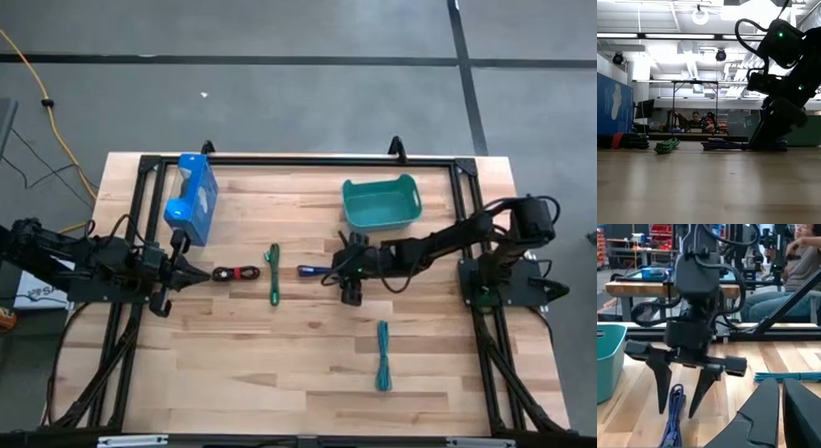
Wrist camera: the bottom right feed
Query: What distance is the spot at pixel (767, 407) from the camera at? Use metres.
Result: 0.078 m
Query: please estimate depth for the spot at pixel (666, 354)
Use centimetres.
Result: 45.2 cm
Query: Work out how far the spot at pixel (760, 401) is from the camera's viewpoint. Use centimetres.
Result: 8.2 cm
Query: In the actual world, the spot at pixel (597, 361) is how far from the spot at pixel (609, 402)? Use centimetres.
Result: 7.9 cm
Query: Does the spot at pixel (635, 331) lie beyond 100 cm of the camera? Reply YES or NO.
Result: NO
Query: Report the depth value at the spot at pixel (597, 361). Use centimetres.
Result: 44.9 cm
